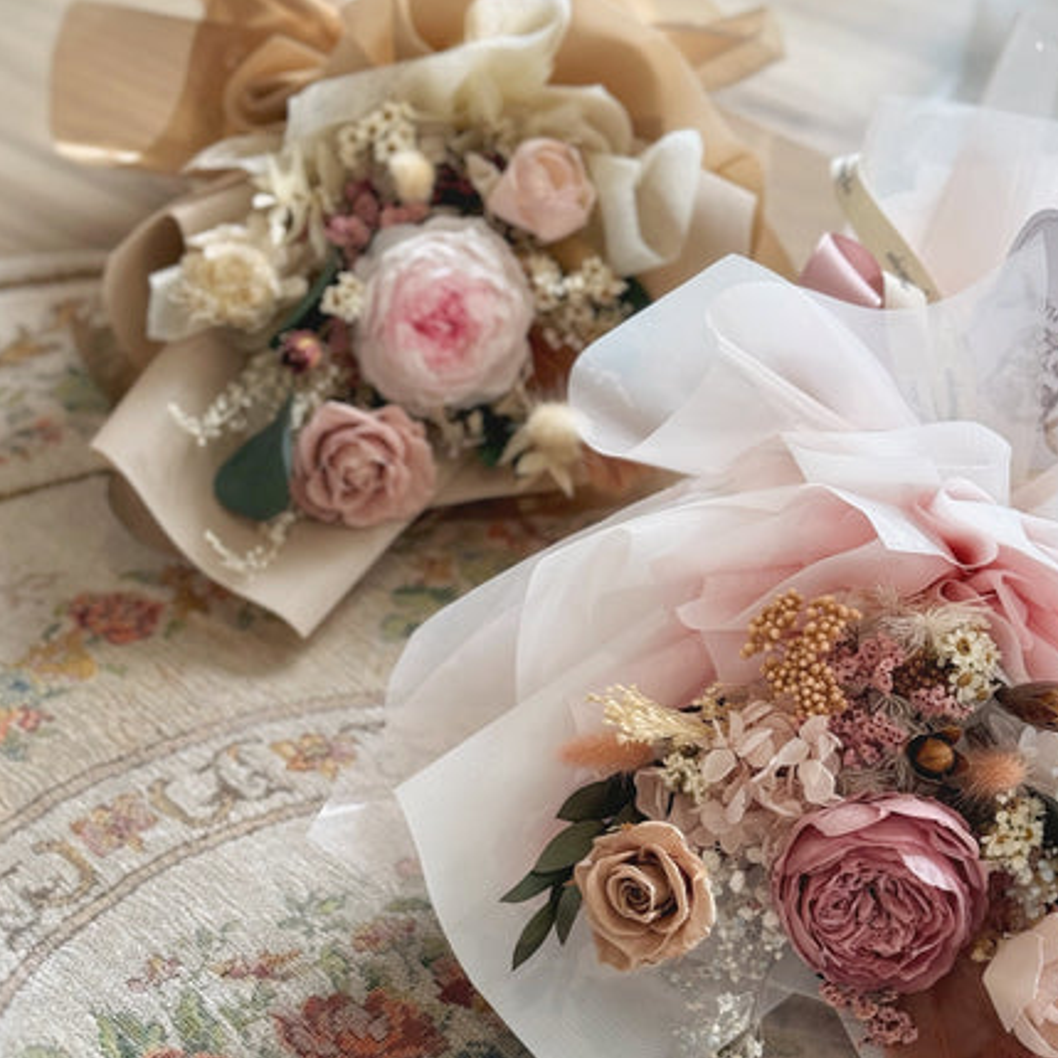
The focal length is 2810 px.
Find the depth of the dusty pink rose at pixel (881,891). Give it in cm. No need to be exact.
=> Approx. 82 centimeters.
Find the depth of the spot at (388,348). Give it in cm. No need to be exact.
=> Approx. 101 centimeters.
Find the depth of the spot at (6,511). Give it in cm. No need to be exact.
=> Approx. 106 centimeters.
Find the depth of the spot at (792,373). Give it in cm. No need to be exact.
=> Approx. 88 centimeters.
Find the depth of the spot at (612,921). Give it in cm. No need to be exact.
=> Approx. 83 centimeters.
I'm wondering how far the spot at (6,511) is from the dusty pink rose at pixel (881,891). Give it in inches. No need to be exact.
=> Approx. 16 inches.
